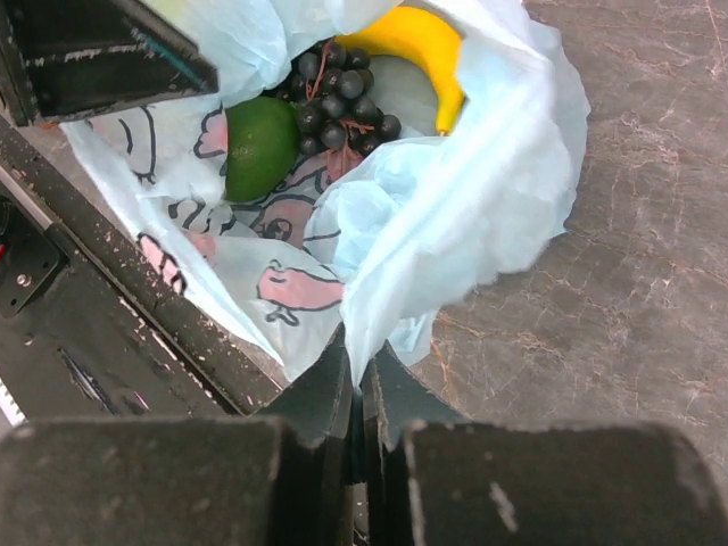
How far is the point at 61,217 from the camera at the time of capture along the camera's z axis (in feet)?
1.463

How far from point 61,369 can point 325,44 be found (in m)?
0.313

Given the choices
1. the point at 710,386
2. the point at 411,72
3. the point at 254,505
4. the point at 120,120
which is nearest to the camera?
the point at 254,505

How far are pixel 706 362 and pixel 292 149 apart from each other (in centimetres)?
28.6

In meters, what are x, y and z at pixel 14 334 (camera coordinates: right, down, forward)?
(-0.289, 0.051, 0.402)

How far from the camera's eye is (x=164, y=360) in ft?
1.171

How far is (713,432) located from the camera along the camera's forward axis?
24.7cm

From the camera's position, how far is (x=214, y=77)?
227mm

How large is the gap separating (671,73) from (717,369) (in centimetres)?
19.0

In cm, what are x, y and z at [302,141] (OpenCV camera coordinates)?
(-4.4, -9.4, 35.2)

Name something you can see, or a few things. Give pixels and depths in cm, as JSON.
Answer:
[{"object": "green fruit", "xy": [259, 142], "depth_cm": 33.2}, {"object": "table", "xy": [703, 228], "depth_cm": 28.0}, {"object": "banana", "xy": [418, 36], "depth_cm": 33.3}]

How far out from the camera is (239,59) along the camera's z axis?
307 millimetres

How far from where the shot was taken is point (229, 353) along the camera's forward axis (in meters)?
0.348

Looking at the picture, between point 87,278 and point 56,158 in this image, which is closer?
point 87,278

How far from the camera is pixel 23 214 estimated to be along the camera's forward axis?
1.446ft

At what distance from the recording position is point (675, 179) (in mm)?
293

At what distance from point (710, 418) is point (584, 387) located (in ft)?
0.199

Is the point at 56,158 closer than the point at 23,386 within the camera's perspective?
No
